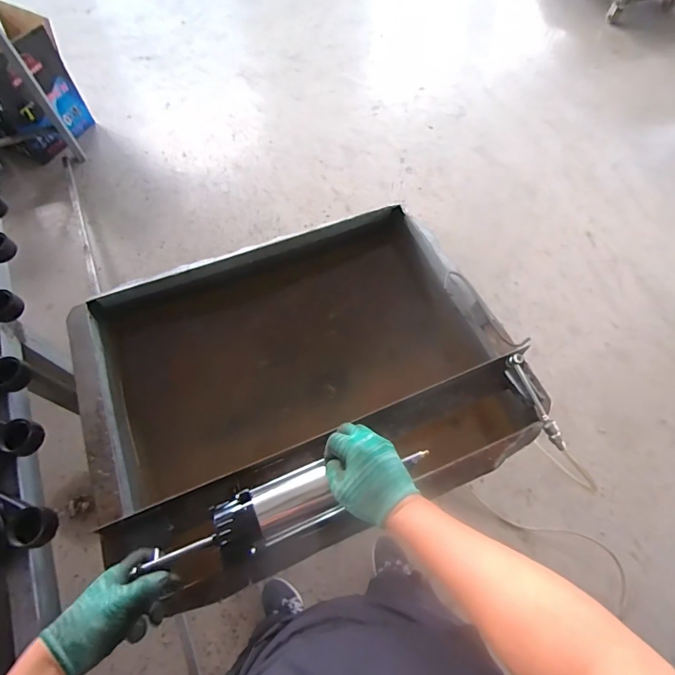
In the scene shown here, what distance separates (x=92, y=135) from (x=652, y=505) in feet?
9.750

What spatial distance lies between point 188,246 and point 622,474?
6.412 feet

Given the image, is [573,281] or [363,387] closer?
[363,387]

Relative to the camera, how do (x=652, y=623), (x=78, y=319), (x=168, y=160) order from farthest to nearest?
(x=168, y=160) > (x=652, y=623) > (x=78, y=319)

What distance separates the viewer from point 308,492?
603mm

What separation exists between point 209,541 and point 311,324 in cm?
52.1

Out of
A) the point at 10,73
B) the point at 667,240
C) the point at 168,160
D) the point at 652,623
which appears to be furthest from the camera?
the point at 168,160

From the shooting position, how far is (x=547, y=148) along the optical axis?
85.55 inches

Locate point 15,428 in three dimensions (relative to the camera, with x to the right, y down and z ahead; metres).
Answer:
(-0.519, 0.147, 0.664)

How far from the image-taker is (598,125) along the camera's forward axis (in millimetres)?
2265

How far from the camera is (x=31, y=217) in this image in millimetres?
2041

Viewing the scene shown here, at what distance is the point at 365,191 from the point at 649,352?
4.664 ft

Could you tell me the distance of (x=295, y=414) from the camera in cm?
93.2

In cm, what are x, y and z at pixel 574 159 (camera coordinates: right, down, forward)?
(126.5, -95.1, 220.2)

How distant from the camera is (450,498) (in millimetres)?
1382

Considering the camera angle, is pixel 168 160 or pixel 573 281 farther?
pixel 168 160

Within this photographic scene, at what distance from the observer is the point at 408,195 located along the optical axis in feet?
6.656

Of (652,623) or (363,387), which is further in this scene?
(652,623)

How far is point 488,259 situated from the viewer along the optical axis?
1.777 meters

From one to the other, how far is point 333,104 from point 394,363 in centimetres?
195.1

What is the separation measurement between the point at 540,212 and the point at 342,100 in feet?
4.140

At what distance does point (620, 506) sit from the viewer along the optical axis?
55.41 inches

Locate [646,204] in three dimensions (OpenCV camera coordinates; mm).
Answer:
(1512, -651, 2017)
